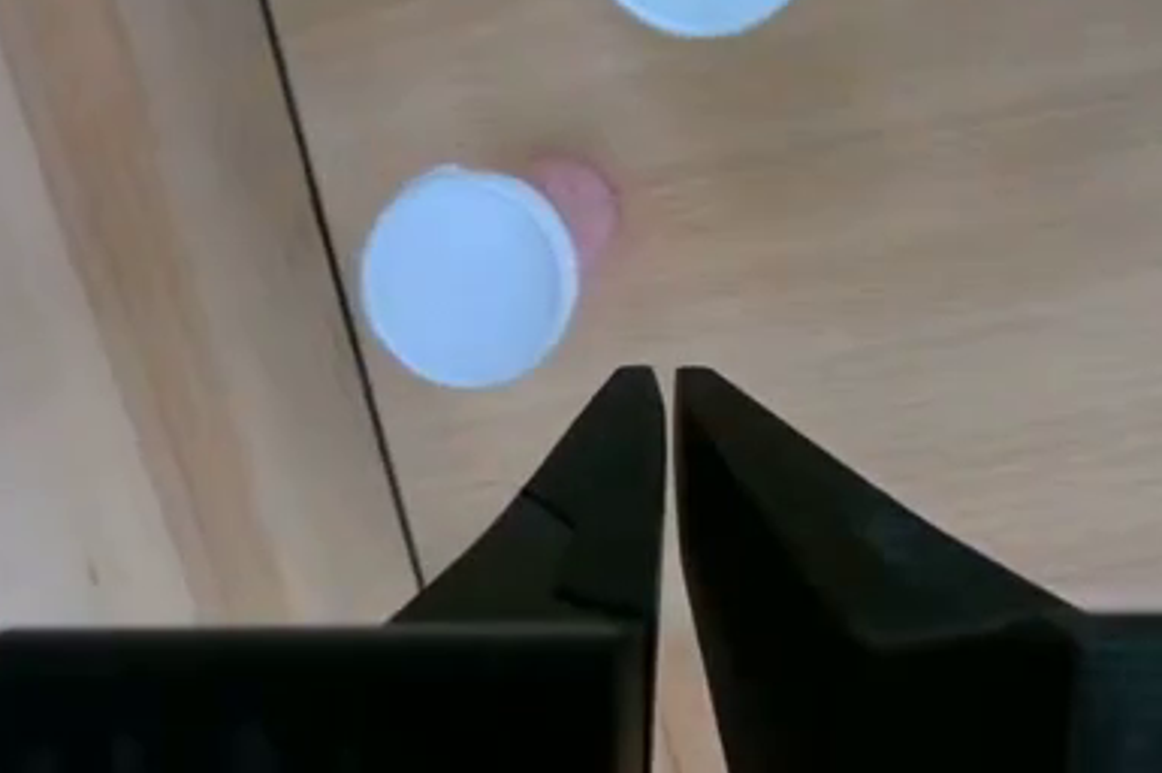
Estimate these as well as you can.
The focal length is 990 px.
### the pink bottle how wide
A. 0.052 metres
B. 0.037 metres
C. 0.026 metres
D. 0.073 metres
C.

